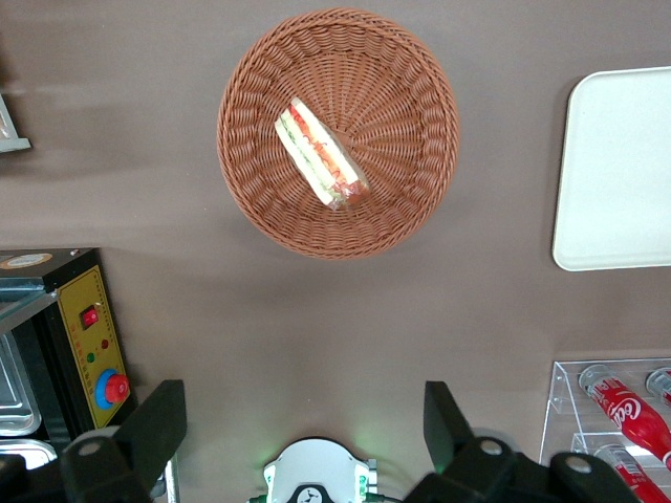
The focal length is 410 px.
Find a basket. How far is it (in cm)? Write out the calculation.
Location: (405, 205)
Edge pixels: (217, 134), (458, 134)
Span in the image = 458 - 217 = 241 px
Actual span ≈ 28.9 cm
Depth = focal length × actual span / span in the image = 410 × 28.9 / 241 = 49.2 cm
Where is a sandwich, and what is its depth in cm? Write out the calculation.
Location: (320, 155)
Edge pixels: (298, 168), (337, 139)
Span in the image = √((337 - 298)² + (168 - 139)²) = 49 px
Actual span ≈ 5.4 cm
Depth = focal length × actual span / span in the image = 410 × 5.4 / 49 = 45.2 cm
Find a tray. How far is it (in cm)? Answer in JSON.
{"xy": [618, 167], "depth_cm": 54.3}
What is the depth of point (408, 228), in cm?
52.5
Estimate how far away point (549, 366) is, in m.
0.652
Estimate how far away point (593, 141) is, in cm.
53.3
